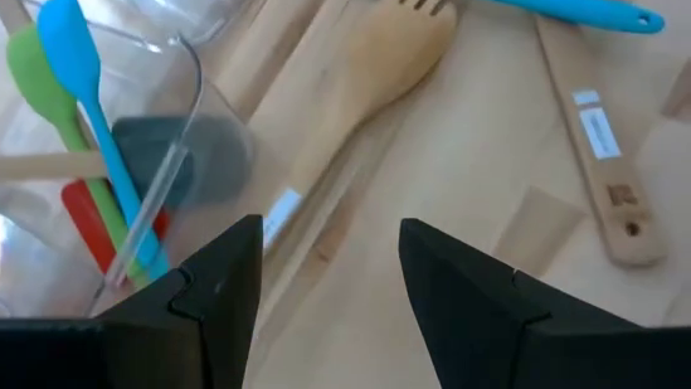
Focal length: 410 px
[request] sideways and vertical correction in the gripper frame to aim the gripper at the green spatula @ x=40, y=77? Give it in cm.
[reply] left: 17.1 centimetres; up: 2.0 centimetres
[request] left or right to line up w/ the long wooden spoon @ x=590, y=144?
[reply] right
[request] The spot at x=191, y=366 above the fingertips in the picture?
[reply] no
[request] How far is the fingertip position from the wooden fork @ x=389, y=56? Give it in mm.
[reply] 203 millimetres
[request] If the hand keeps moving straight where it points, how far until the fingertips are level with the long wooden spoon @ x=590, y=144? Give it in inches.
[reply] 4.8 inches
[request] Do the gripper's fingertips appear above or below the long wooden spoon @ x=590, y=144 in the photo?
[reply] below
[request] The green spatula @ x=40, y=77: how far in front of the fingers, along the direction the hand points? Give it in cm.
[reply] 16.6 centimetres
